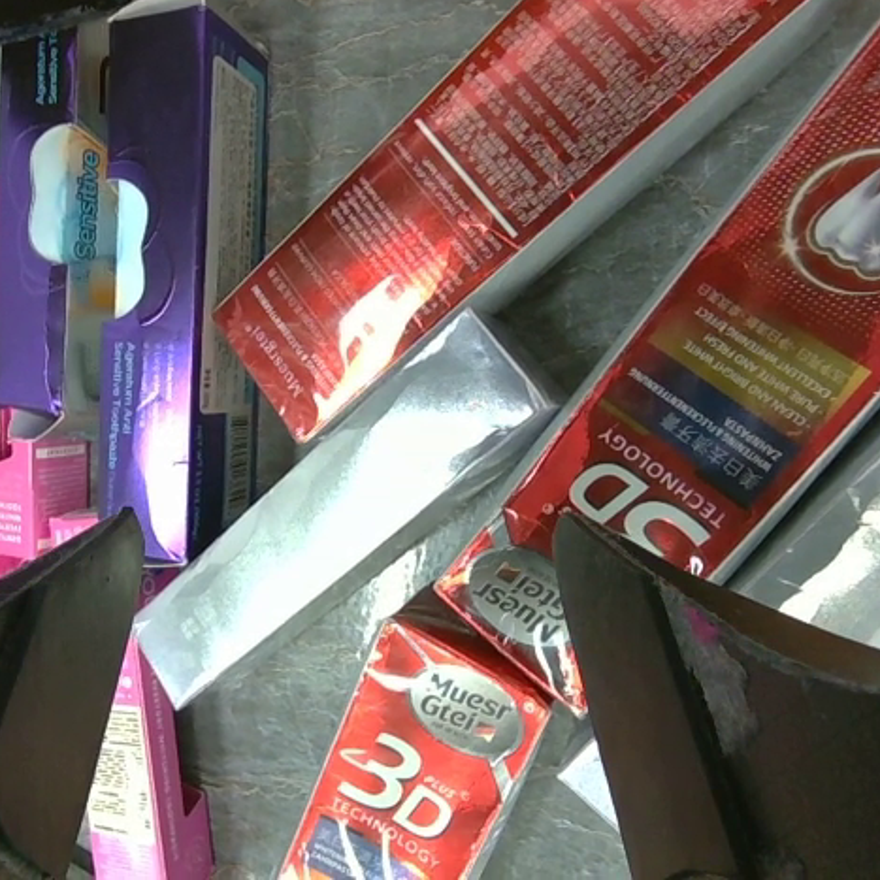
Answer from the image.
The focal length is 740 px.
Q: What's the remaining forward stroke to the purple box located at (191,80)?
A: It's 160mm.
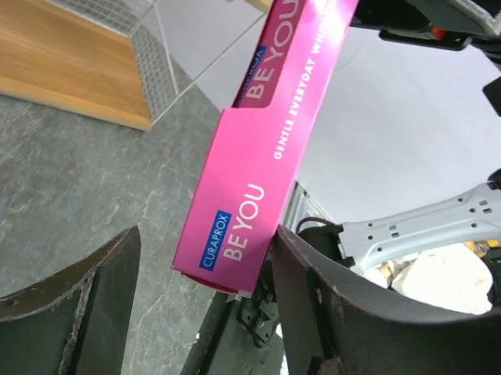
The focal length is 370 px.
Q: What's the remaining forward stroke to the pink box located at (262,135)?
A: It's 21mm.
